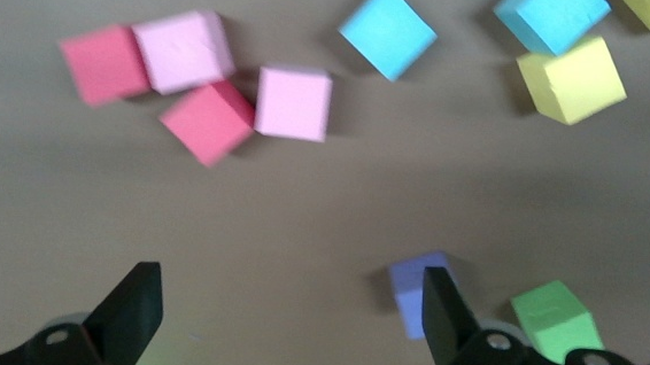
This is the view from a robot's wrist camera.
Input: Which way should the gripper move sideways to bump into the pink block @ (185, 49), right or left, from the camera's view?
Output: left
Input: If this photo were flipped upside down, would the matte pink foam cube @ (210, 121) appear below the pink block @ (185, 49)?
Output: no
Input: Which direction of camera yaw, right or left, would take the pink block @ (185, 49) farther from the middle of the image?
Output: right
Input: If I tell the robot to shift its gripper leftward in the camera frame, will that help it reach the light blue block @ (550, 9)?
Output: no
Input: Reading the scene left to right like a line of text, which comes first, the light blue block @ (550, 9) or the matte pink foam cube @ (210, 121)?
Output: the matte pink foam cube
